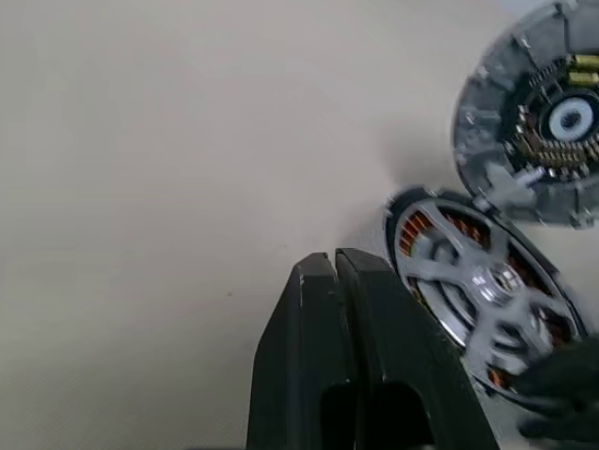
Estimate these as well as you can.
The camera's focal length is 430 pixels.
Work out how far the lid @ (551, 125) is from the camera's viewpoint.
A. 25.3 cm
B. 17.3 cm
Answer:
B
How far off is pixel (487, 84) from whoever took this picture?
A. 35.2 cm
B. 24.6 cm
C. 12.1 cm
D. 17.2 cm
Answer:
D
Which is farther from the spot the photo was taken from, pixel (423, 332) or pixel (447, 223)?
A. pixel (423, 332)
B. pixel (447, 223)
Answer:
B
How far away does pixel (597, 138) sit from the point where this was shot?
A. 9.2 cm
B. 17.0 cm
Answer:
B
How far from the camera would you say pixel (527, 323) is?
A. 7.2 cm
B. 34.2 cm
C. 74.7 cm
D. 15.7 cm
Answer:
D
